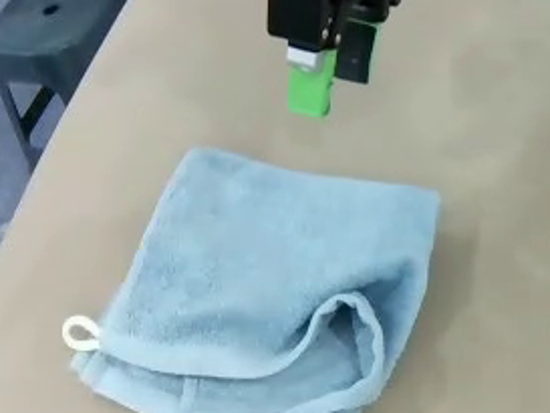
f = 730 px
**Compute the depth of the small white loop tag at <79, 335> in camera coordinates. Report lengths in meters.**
0.459

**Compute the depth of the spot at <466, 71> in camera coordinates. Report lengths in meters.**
0.535

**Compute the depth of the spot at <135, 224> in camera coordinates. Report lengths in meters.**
0.501

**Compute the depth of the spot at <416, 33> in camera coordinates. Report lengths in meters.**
0.566

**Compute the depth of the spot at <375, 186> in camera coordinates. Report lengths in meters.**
0.473

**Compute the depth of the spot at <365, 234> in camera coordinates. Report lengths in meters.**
0.457

